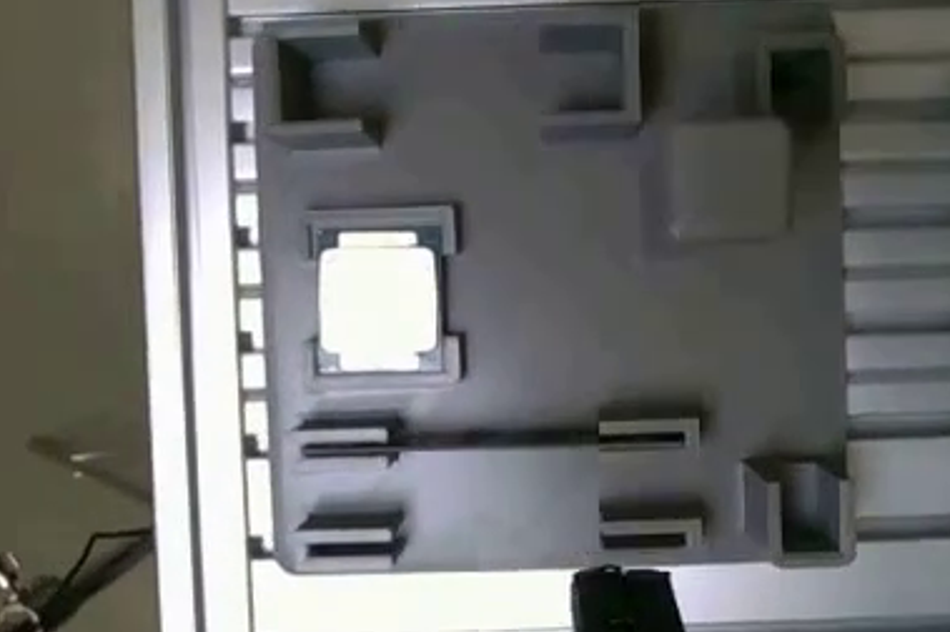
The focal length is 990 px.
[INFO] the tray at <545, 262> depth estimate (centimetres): 36.5
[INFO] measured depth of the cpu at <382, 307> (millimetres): 352
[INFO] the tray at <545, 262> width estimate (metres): 0.215
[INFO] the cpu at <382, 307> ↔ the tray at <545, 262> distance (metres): 0.062
